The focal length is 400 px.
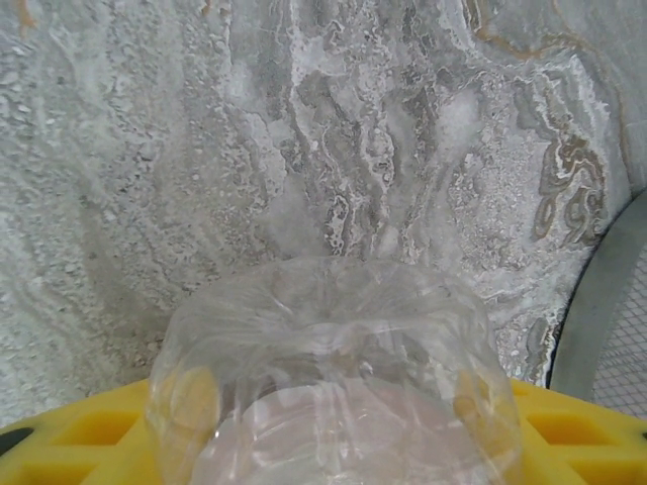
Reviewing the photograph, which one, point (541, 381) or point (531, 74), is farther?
point (541, 381)

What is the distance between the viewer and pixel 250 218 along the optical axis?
4.12 inches

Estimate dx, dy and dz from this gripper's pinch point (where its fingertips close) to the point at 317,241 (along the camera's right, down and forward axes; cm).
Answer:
(-0.4, -3.5, 2.1)

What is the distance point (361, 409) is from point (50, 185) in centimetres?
7.9

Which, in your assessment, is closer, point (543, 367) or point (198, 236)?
point (198, 236)

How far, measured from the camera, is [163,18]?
9.1cm

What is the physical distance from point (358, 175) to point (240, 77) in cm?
4.2

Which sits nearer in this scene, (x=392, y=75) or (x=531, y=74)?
(x=392, y=75)

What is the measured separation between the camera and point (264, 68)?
102 millimetres

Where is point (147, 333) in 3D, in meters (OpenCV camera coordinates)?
(-0.044, 0.022, 0.096)

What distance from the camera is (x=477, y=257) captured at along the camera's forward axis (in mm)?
141

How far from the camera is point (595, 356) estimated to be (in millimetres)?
150

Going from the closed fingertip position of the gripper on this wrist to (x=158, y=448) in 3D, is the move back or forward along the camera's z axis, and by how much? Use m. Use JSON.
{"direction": "back", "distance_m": 0.028}

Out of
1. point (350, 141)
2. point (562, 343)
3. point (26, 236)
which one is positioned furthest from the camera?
point (562, 343)

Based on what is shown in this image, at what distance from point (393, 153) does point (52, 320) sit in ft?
0.33

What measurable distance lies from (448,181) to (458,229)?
17mm

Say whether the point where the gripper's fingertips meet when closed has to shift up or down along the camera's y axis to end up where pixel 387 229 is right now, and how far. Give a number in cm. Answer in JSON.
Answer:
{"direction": "up", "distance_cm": 3.9}

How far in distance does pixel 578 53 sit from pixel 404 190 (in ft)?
0.32

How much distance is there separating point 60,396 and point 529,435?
3.82 inches

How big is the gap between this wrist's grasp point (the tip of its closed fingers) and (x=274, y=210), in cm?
4.9

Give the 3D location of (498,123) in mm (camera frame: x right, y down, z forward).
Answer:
(60, -42, 139)

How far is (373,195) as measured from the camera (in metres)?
0.12

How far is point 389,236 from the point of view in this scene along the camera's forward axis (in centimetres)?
12.4

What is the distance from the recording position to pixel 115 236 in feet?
0.30

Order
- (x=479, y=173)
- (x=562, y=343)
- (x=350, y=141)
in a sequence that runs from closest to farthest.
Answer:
(x=350, y=141), (x=479, y=173), (x=562, y=343)

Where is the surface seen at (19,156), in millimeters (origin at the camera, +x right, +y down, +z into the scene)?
(-65, -18, 82)

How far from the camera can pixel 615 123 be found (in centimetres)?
16.8
